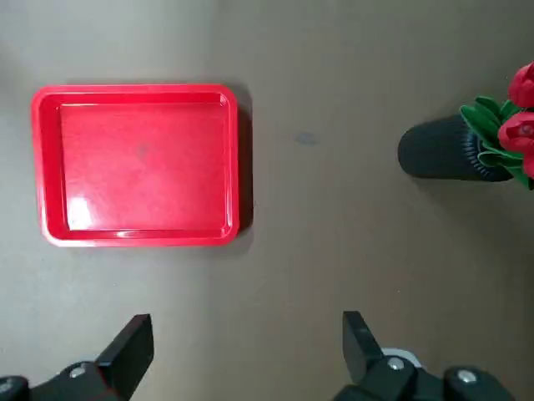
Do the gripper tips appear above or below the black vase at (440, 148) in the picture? below
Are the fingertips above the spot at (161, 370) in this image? yes
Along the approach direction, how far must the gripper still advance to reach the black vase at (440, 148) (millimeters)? ~292 mm
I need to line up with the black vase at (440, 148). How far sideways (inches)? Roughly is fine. right 9 in
